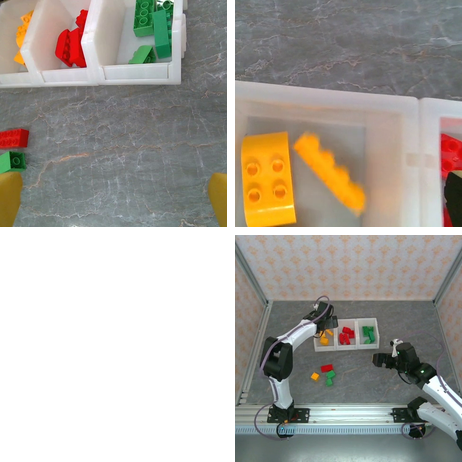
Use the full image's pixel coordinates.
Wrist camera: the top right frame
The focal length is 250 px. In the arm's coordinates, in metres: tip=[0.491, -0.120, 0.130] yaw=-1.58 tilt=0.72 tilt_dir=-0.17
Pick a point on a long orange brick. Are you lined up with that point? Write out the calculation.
Long orange brick: pixel (330, 173)
Going straight down, the gripper lands at: (305, 171)
Error right in the image ~ 0.017 m
Error up in the image ~ 0.000 m
Image right, in the arm's axes = (cos(yaw), sin(yaw)) = (cos(-1.58), sin(-1.58)) = (-0.009, -1.000)
Image up, in the arm's axes = (-sin(yaw), cos(yaw)) = (1.000, -0.009)
Move = error right * image right + error up * image up = 0.017 * (-0.009, -1.000) + 0.000 * (1.000, -0.009) = (0.000, -0.017) m
Target = tip + move = (0.491, -0.120) + (0.000, -0.017) = (0.491, -0.137) m
Length of the move = sqrt(0.000**2 + (-0.017)**2) = 0.017 m
Lined up (within 0.02 m)? 0.017 < 0.02, so yes
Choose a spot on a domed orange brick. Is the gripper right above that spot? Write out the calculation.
Domed orange brick: pixel (268, 179)
Going straight down, the gripper lands at: (305, 171)
Error right in the image ~ -0.026 m
Error up in the image ~ -0.003 m
Image right, in the arm's axes = (cos(yaw), sin(yaw)) = (cos(-1.58), sin(-1.58)) = (-0.009, -1.000)
Image up, in the arm's axes = (-sin(yaw), cos(yaw)) = (1.000, -0.009)
Move = error right * image right + error up * image up = -0.026 * (-0.009, -1.000) + (-0.003) * (1.000, -0.009) = (-0.003, 0.026) m
Target = tip + move = (0.491, -0.120) + (-0.003, 0.026) = (0.488, -0.094) m
Length of the move = sqrt((-0.003)**2 + 0.026**2) = 0.026 m
Lined up (within 0.02 m)? 0.026 >= 0.02, so no
